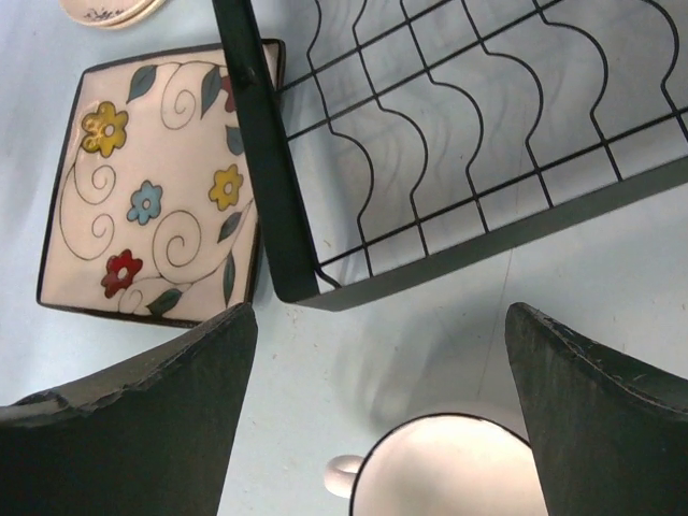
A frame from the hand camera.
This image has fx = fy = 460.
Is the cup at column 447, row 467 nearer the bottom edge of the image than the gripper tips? Yes.
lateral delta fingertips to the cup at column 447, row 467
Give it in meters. Right 0.038 m.
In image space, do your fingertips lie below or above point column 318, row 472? Above.
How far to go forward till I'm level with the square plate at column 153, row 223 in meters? 0.169 m.
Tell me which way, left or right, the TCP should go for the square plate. Left.
